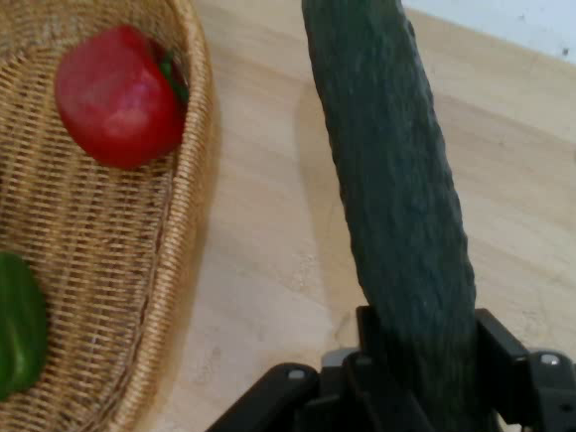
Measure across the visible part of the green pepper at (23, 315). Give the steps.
Real span ≈ 7.6 cm
Endpoints: (23, 259), (23, 390)
Span in pixels = 390 - 259 = 131 px
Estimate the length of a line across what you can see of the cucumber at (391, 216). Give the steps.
Real span ≈ 3.1 cm
Endpoints: (348, 226), (459, 202)
Span in pixels = sqrt((459 - 348)^2 + (226 - 202)^2) = 114 px
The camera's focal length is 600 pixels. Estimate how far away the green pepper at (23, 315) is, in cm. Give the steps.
Depth = focal length * real span / span in pixels = 600 * 7.6 / 131 = 34.8 cm
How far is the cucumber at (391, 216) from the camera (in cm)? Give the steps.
Depth = focal length * real span / span in pixels = 600 * 3.1 / 114 = 16.3 cm
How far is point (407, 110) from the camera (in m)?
0.165
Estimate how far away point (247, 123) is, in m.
0.383
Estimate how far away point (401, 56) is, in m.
0.168
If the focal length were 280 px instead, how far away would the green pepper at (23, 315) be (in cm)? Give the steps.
Depth = focal length * real span / span in pixels = 280 * 7.6 / 131 = 16.2 cm
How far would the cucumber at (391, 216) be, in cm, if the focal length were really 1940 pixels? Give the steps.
Depth = focal length * real span / span in pixels = 1940 * 3.1 / 114 = 52.8 cm
